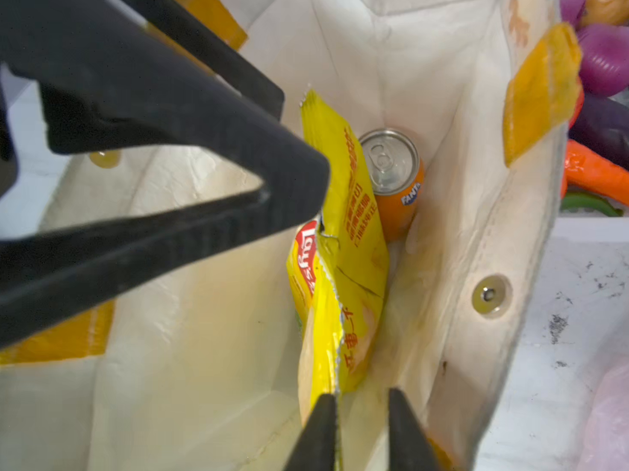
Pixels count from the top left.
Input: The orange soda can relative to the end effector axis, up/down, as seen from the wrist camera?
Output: Up 1.8 inches
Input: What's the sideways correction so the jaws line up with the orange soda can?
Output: Right 1.1 inches
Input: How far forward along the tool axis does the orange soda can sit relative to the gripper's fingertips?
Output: 6.4 inches
